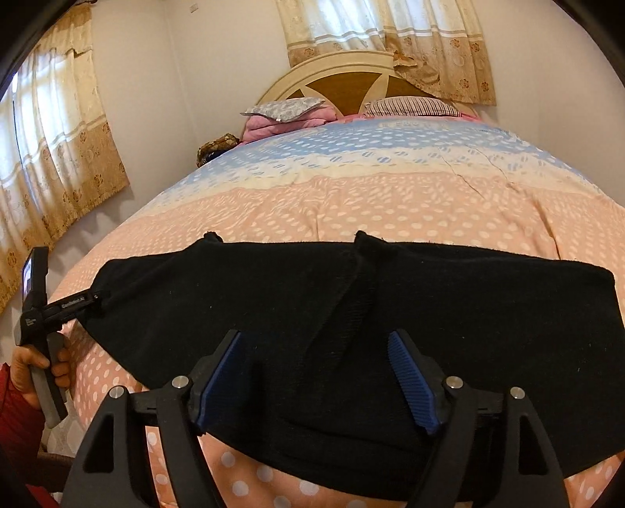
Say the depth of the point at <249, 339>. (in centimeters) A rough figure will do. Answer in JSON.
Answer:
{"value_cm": 14}
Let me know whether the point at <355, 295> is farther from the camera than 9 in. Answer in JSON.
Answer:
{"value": false}
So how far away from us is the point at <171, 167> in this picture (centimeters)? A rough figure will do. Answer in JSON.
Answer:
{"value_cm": 162}
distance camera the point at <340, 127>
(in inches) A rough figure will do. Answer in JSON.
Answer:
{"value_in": 39}
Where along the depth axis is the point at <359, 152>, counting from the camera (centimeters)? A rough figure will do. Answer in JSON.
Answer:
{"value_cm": 50}
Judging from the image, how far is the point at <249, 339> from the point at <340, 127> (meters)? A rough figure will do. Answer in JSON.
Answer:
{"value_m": 1.11}
